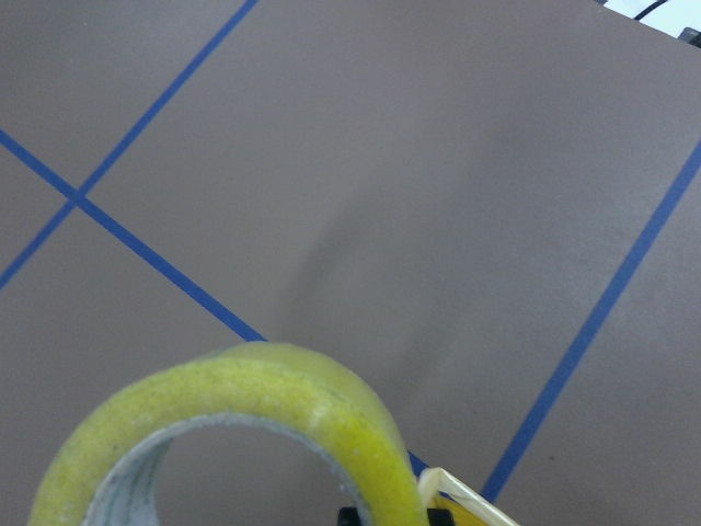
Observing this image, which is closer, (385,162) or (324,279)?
(324,279)

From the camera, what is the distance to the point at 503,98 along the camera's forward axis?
41.7 centimetres

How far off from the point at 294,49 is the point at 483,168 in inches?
8.04

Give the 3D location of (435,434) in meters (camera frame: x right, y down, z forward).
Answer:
(0.057, 0.117, 0.341)

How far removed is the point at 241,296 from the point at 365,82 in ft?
0.694

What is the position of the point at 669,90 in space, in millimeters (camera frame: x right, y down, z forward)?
(255, -136, 402)

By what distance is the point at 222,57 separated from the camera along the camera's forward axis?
1.523 feet

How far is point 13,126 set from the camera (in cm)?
46.7

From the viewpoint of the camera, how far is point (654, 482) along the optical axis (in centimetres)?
31.7

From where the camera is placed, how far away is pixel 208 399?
0.397ft

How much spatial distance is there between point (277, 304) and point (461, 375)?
14.4 centimetres

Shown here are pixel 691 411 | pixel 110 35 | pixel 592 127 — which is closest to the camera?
pixel 691 411

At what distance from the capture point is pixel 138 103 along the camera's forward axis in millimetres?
459

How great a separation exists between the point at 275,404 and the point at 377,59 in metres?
0.379

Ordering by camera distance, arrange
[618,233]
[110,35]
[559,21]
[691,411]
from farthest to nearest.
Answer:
1. [110,35]
2. [559,21]
3. [618,233]
4. [691,411]

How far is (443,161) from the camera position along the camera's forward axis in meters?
0.405

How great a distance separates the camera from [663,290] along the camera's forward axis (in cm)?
35.4

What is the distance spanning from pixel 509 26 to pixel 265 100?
222mm

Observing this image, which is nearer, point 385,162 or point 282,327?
point 282,327

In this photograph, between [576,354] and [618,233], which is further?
[618,233]

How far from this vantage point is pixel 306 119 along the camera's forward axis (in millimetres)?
433

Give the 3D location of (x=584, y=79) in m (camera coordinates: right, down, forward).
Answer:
(0.192, -0.149, 0.414)

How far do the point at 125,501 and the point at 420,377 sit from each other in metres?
0.243
